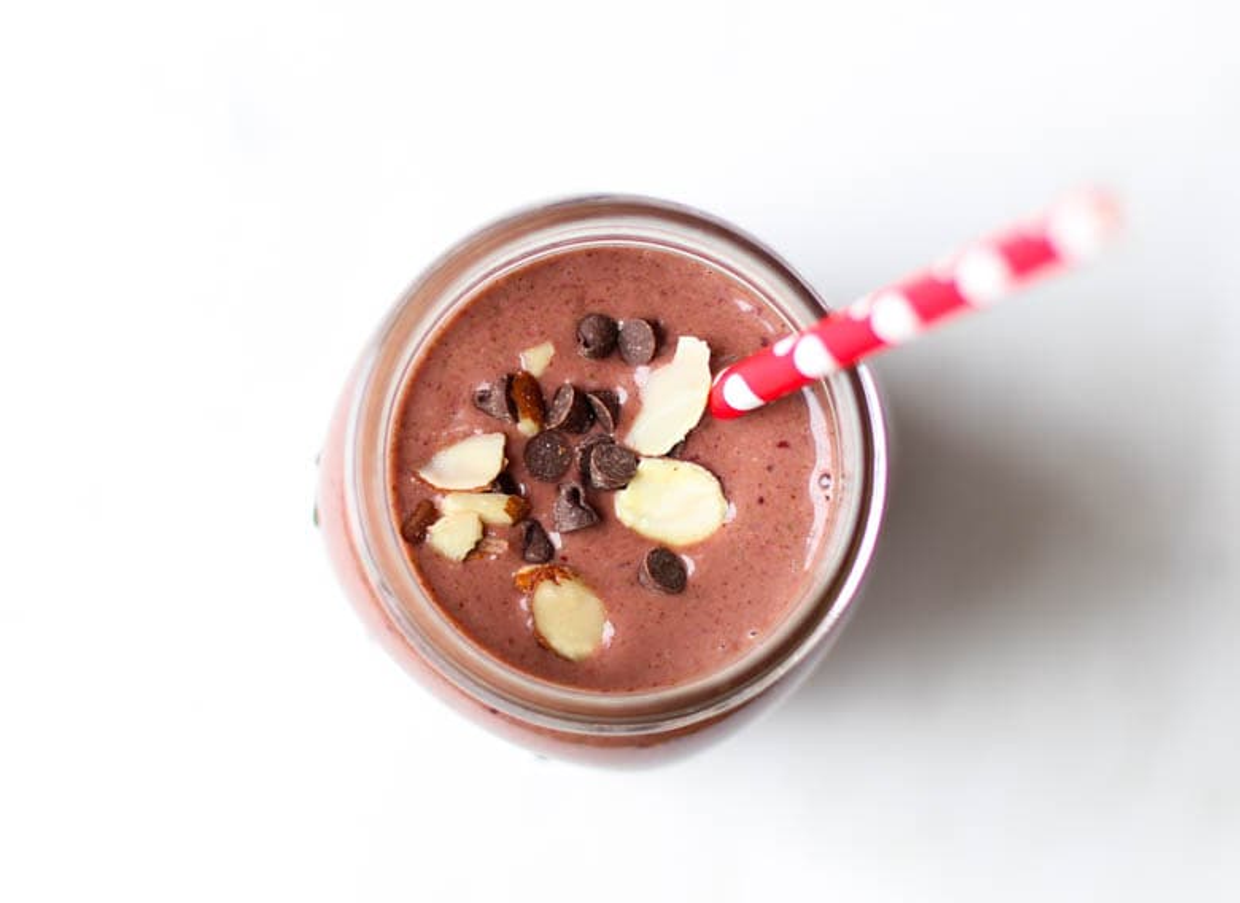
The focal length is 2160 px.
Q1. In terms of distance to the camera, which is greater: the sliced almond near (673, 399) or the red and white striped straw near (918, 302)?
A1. sliced almond

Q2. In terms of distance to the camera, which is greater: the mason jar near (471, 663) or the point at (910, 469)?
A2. point at (910, 469)

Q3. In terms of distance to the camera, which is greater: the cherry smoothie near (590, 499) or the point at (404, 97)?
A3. point at (404, 97)

